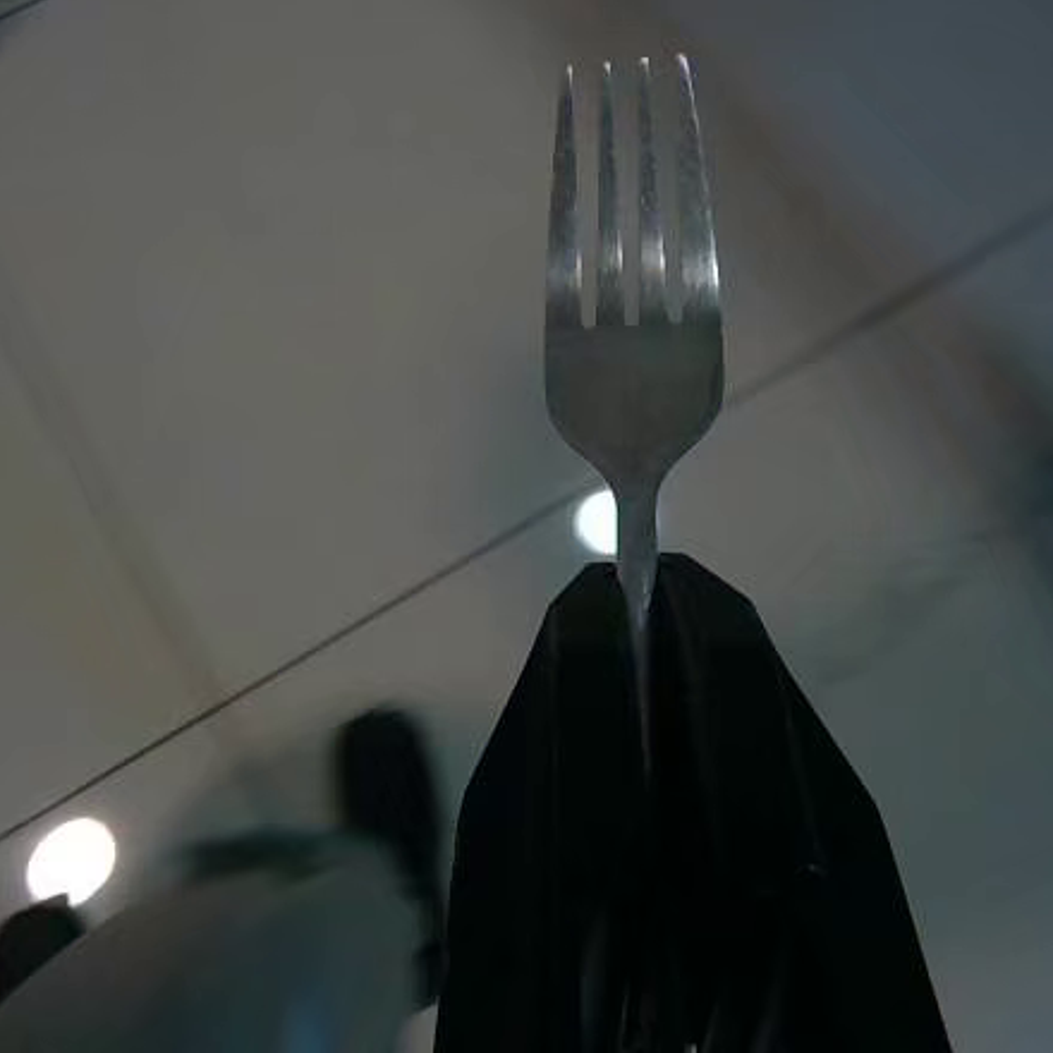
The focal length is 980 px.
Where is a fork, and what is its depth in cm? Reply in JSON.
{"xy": [635, 391], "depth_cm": 11.9}
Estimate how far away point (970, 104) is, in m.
0.881
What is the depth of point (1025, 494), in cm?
83.9
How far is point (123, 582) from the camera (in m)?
0.719
